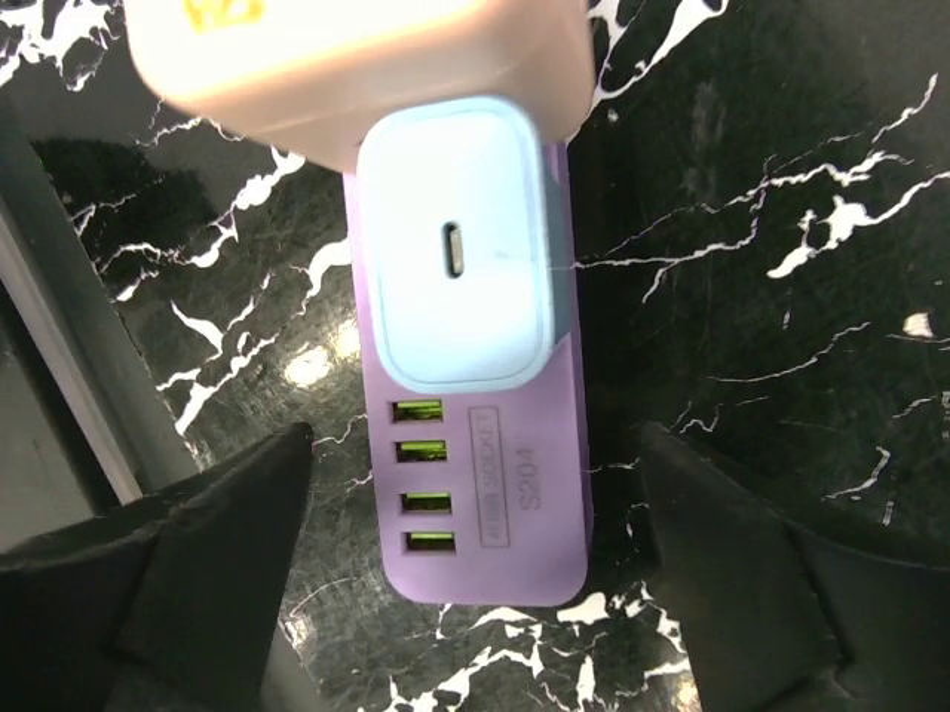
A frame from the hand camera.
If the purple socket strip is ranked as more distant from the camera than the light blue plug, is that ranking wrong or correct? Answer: correct
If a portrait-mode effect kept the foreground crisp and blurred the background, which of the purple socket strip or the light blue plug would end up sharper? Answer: the light blue plug
